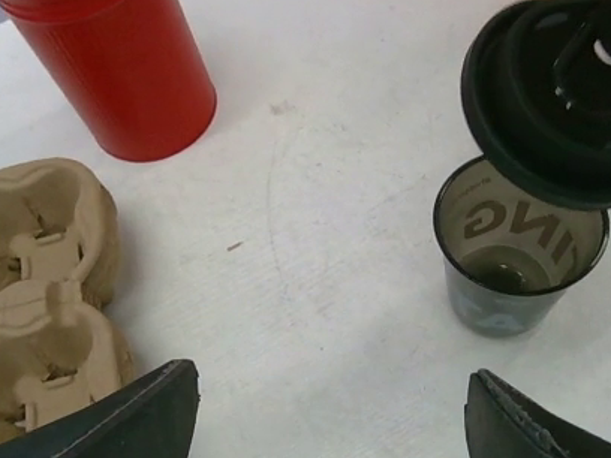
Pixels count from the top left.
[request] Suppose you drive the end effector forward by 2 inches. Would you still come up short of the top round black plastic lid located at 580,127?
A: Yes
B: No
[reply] A
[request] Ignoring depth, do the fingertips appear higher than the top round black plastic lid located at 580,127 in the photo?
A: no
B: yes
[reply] A
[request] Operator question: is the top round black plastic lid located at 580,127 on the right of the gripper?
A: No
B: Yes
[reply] B
